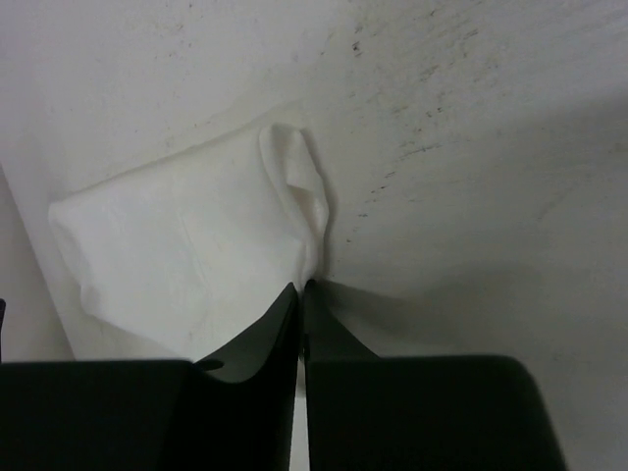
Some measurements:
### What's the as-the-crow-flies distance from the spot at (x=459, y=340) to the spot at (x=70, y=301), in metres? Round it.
0.58

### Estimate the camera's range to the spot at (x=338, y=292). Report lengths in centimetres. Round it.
14

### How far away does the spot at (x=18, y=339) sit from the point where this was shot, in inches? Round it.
26

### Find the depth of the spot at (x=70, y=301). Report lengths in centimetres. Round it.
54

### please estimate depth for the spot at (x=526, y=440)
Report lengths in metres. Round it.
0.03

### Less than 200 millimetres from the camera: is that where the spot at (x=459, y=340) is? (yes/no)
Yes

